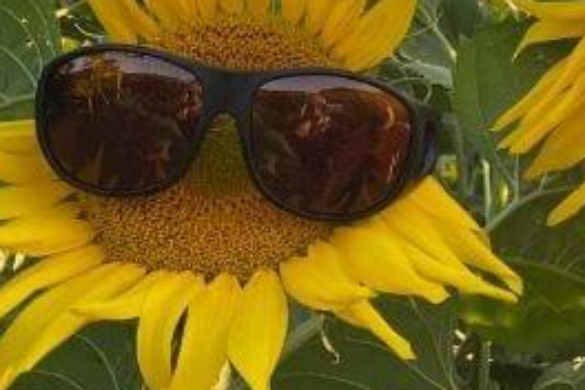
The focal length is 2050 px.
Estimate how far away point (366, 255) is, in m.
0.737
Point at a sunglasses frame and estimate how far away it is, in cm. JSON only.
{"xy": [238, 105], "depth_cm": 74.9}
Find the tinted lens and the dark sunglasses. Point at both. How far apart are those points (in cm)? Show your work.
Tinted lens: at (120, 120), depth: about 74.6 cm
Dark sunglasses: at (267, 111), depth: about 75.1 cm
Offset in the image plane: about 5.3 cm
Depth offset = 75.1 - 74.6 = 0.5 cm
Straight-line distance = sqrt(offset in the image plane^2 + depth offset^2) = sqrt(5.3^2 + 0.5^2) = 5.3 cm
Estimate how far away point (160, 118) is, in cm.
75.0
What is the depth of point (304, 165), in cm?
74.7
